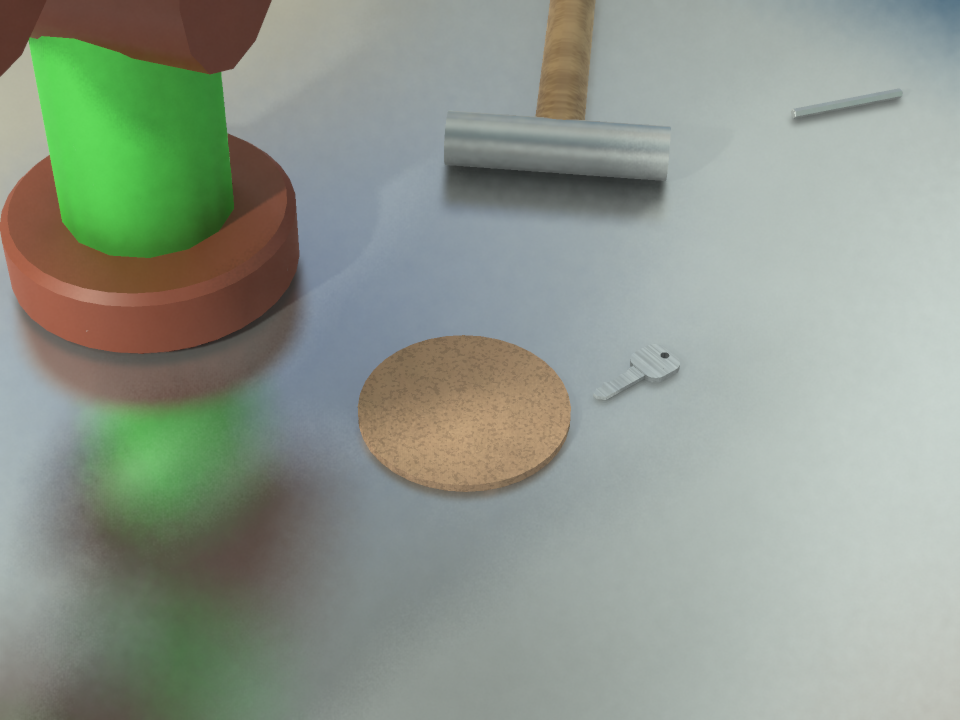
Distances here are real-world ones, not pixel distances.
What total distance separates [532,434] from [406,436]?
0.173ft

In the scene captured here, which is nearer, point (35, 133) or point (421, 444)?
point (421, 444)

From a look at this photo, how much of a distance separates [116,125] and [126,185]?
0.100 feet

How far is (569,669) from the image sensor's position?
63.8 centimetres

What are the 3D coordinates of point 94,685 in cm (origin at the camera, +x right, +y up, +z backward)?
(-14.0, -11.9, -62.9)

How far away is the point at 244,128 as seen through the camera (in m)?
0.884

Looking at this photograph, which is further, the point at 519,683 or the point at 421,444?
the point at 421,444

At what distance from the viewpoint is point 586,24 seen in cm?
92.2

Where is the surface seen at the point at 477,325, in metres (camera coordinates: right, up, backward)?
(-0.001, 0.016, -0.776)

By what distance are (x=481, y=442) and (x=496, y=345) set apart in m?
0.060

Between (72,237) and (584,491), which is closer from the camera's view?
(584,491)

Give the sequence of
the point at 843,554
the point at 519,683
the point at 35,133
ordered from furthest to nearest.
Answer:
the point at 35,133 → the point at 843,554 → the point at 519,683

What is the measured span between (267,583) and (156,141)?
191 millimetres

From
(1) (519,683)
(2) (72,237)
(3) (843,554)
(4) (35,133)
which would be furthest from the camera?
(4) (35,133)

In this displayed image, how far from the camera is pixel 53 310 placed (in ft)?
2.459

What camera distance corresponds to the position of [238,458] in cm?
71.3

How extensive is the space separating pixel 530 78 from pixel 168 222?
0.257 metres

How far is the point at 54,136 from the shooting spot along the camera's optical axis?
727mm

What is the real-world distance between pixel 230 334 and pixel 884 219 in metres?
0.321

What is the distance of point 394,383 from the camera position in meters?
0.742

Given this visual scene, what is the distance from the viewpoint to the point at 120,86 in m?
0.692

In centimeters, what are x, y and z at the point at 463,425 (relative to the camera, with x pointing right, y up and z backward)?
(-0.7, -2.7, -72.4)

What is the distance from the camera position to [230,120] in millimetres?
889
